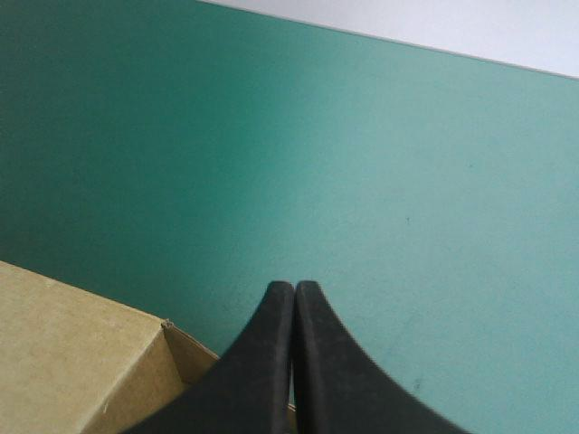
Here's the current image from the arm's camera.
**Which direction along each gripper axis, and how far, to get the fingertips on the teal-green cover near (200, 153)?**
9.7 cm to the left, then 5.4 cm down, then 36.2 cm forward.

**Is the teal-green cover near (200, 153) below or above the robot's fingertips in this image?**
Above.

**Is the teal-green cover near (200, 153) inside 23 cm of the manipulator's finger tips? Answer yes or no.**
No.

